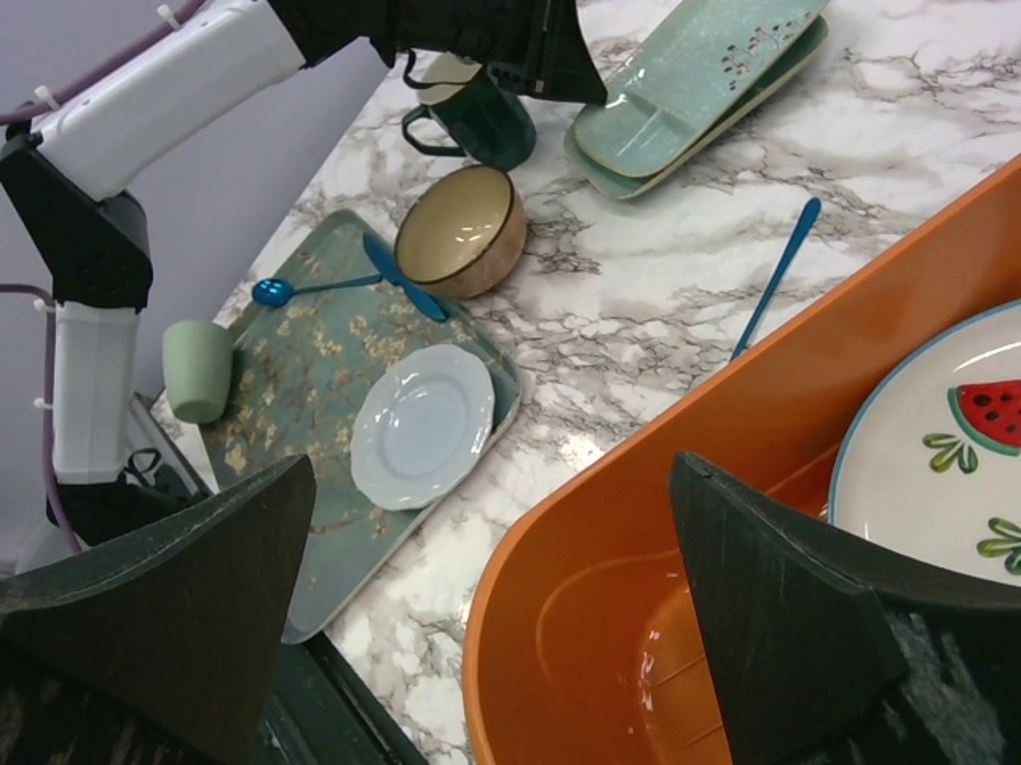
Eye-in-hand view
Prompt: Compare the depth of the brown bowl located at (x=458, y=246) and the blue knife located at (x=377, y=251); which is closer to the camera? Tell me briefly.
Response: The brown bowl is closer.

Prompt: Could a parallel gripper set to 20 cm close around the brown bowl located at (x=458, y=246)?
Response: yes

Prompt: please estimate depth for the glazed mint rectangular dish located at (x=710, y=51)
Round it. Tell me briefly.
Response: Around 54 cm.

